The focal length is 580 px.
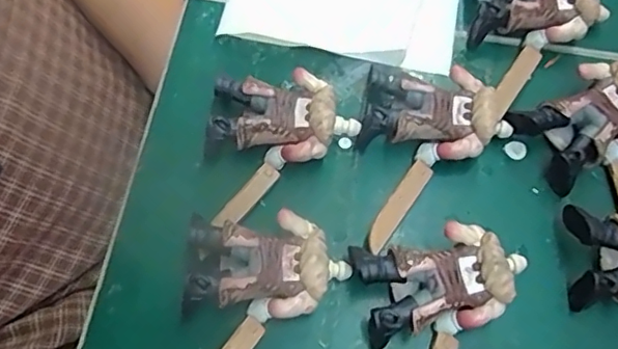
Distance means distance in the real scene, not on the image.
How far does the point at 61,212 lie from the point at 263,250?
0.186 meters

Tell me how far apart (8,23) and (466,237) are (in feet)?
0.899

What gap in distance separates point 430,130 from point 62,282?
0.805 ft

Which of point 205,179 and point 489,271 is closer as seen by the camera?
point 489,271

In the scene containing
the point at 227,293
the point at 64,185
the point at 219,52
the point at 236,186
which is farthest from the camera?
the point at 64,185

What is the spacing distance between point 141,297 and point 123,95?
0.208 meters

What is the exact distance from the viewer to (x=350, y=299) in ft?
0.720

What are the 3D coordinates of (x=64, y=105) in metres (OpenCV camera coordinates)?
(-0.143, -0.041, 0.339)

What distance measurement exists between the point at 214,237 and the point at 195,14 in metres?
0.113

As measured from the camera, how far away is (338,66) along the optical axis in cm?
25.5

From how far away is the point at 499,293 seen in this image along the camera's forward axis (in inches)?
7.75

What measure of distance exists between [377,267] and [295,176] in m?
0.055

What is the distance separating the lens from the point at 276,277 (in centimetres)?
20.3

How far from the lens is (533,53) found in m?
0.251

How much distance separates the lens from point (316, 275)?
0.199 meters

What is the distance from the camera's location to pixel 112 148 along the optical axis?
1.217ft

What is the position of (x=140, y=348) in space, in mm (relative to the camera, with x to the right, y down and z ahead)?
(-62, 63, 211)

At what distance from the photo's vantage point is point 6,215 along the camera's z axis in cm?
31.2

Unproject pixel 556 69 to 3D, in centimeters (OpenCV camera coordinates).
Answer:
(11.0, -4.7, 25.6)

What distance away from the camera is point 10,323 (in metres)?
0.332

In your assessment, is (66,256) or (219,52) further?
(66,256)

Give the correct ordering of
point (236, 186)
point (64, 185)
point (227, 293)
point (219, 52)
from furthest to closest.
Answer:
point (64, 185)
point (219, 52)
point (236, 186)
point (227, 293)

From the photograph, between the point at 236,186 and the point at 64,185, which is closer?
the point at 236,186
